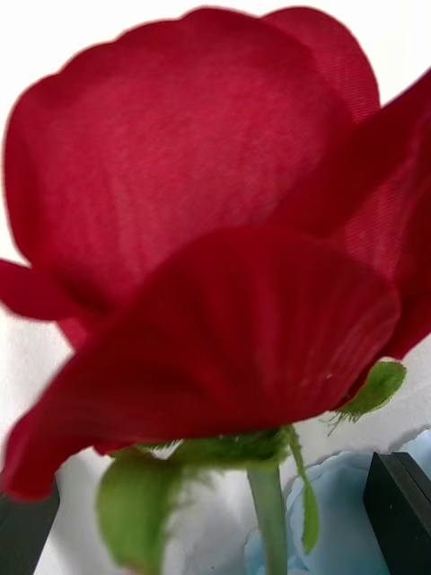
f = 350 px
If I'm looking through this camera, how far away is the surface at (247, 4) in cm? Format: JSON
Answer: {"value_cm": 10.1}
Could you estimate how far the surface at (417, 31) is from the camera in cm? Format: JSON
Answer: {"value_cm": 10.2}
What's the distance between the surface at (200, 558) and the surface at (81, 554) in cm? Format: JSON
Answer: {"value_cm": 3.6}
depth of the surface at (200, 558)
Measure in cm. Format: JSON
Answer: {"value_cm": 10.2}
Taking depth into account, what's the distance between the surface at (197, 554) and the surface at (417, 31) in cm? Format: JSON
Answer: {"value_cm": 16.6}
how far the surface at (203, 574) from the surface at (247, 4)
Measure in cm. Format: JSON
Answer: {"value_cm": 16.7}
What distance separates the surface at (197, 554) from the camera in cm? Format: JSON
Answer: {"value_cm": 10.2}
